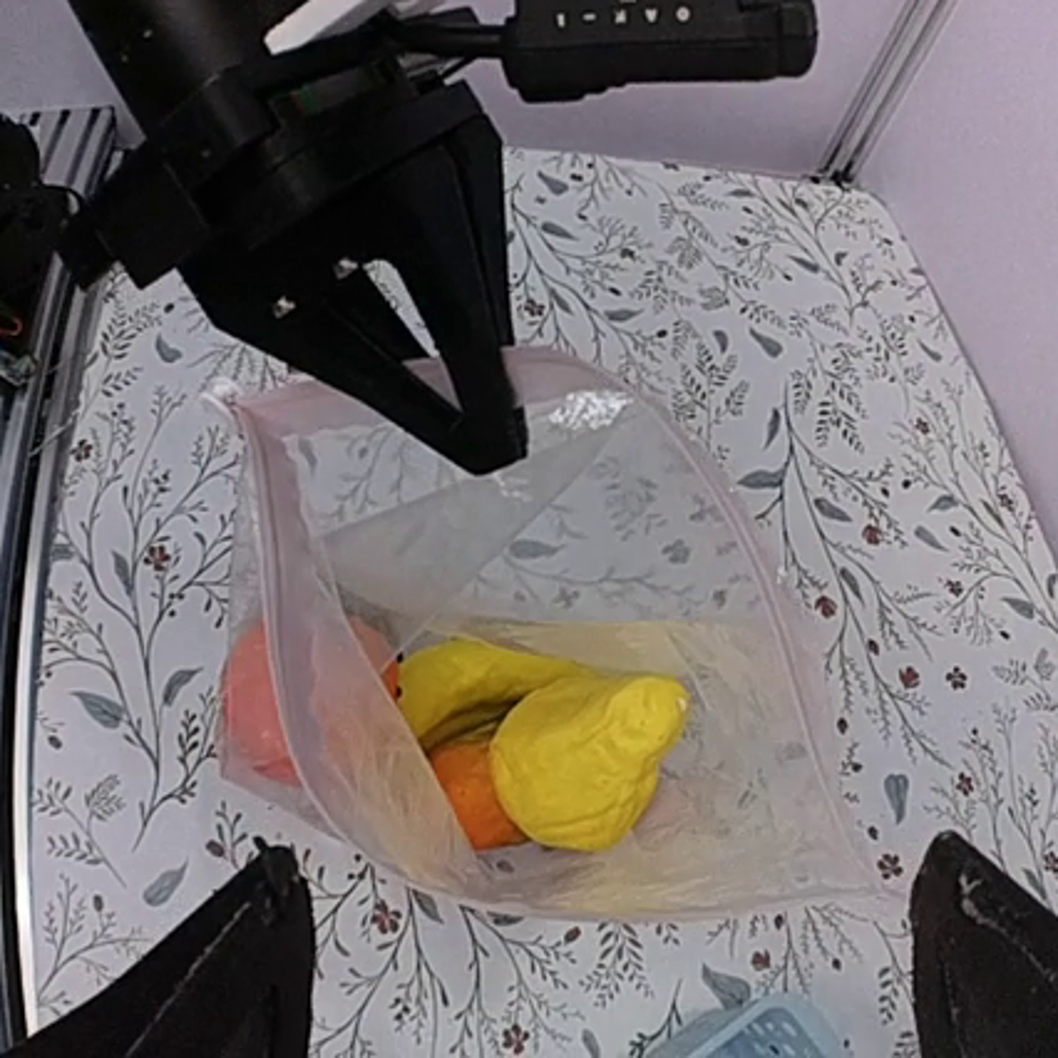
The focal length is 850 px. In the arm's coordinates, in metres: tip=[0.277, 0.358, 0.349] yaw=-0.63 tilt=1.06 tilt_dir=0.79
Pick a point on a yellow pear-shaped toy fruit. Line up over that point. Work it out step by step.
Yellow pear-shaped toy fruit: pixel (577, 753)
Where the gripper would land: (430, 944)
Offset right in the picture ≈ 0.042 m
Offset up in the picture ≈ 0.069 m
Picture right, in the arm's axes = (cos(yaw), sin(yaw)) = (cos(-0.63), sin(-0.63)) = (0.808, -0.589)
Picture up, in the arm's axes = (-sin(yaw), cos(yaw)) = (0.589, 0.808)
Move = offset right × picture right + offset up × picture up = 0.042 × (0.808, -0.589) + 0.069 × (0.589, 0.808) = (0.075, 0.031) m
Target = tip + move = (0.277, 0.358) + (0.075, 0.031) = (0.352, 0.389) m
Length of the move = √(0.075² + 0.031²) = 0.081 m
Lined up before the move (within 0.02 m)? 0.081 ≥ 0.02, so no
